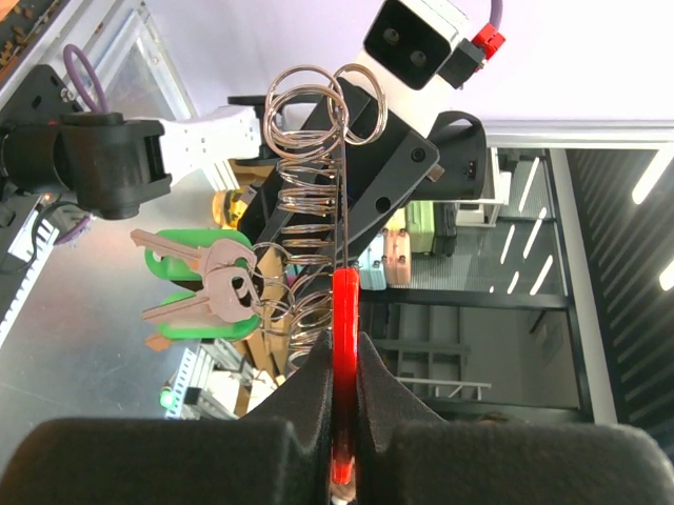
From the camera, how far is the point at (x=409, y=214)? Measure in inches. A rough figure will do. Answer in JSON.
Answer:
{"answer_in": 152}
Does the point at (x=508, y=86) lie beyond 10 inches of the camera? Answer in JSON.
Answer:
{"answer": true}
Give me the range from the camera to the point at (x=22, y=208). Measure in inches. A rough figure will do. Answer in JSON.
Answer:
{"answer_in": 17}
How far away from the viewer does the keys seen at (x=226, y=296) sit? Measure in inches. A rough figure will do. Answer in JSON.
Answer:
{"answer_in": 8}
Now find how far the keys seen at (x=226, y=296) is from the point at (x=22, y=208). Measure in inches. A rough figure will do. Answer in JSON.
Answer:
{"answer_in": 14}
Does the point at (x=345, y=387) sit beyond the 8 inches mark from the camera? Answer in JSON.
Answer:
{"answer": false}
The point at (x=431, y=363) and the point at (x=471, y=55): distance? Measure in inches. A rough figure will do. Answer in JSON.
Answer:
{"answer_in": 170}
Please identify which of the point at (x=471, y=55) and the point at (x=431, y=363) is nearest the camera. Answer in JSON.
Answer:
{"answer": "point at (x=471, y=55)"}
